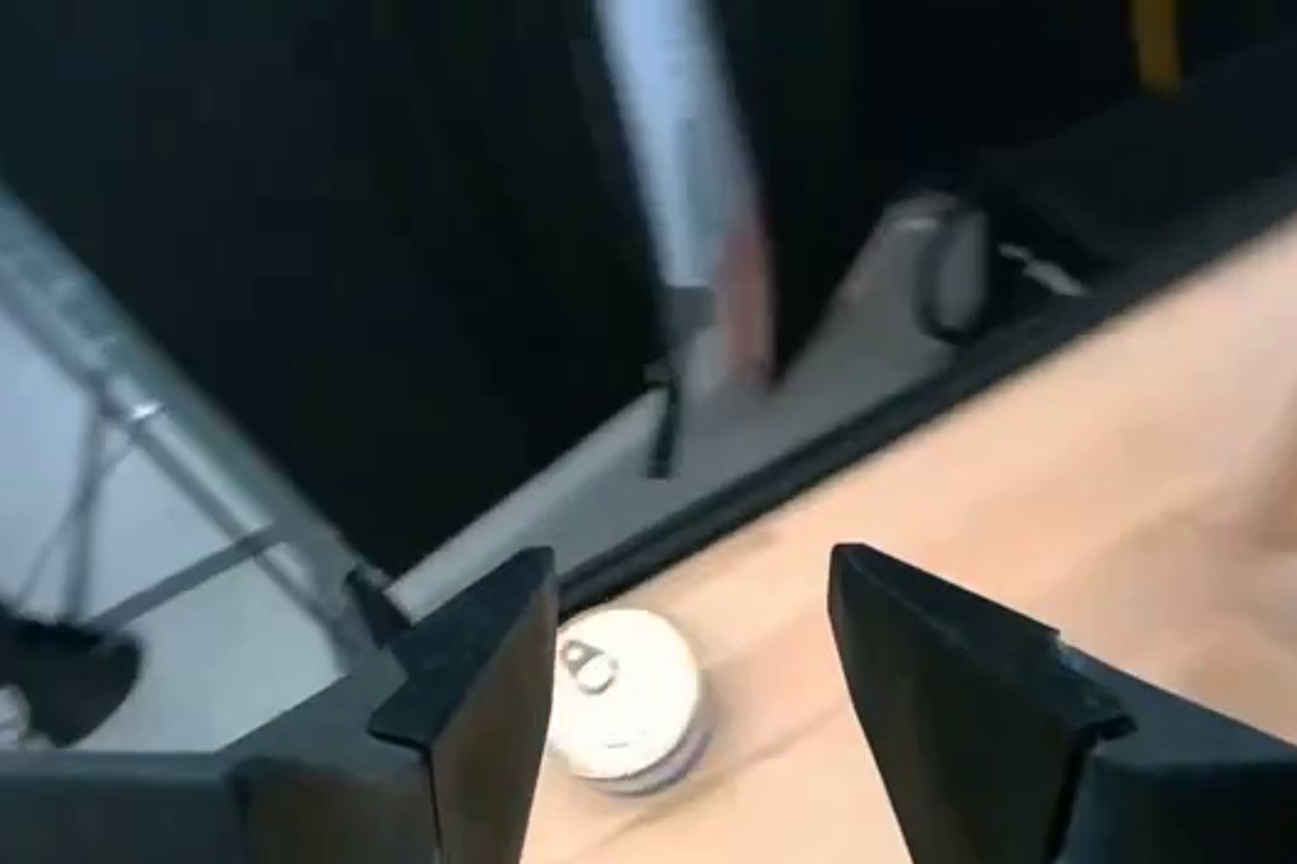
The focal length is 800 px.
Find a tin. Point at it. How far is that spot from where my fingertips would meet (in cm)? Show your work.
Where the fingertips would meet: pixel (688, 591), depth: about 11.0 cm
Tin: pixel (621, 697), depth: about 39.2 cm
Ahead = object depth - fingertip depth = 39.2 - 11.0 = 28.2 cm
Right of the fingertips: about -0.7 cm
Down from the fingertips: about 10.2 cm
Distance = sqrt(ahead^2 + right^2 + down^2) = sqrt(28.2^2 + (-0.7)^2 + 10.2^2) = 30.0 cm
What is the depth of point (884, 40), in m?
1.464
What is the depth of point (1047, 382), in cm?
47.6
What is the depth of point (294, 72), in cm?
98.4
